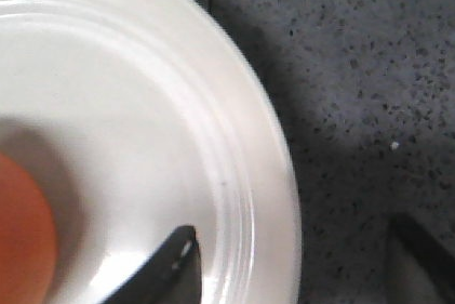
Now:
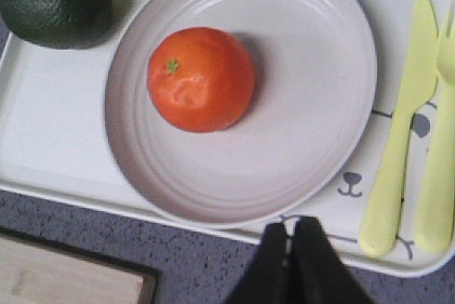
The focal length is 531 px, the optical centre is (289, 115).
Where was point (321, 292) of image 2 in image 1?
on the gripper
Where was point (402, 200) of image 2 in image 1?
out of view
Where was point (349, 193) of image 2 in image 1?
out of view
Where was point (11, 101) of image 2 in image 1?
out of view
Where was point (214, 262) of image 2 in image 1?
out of view
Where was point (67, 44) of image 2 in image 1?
out of view
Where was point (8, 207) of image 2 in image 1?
out of view
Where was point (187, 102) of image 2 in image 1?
out of view
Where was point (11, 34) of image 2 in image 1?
out of view
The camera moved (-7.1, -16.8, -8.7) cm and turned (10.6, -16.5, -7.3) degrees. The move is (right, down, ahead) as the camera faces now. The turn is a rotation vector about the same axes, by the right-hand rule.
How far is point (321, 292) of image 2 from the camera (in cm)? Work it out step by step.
Same point in image 1: it moves with the camera, so can't triangulate
Depth ~ 8.3 cm
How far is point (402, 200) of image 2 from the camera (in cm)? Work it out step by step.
Same point in image 1: out of view, so can't triangulate
Depth ~ 32.8 cm
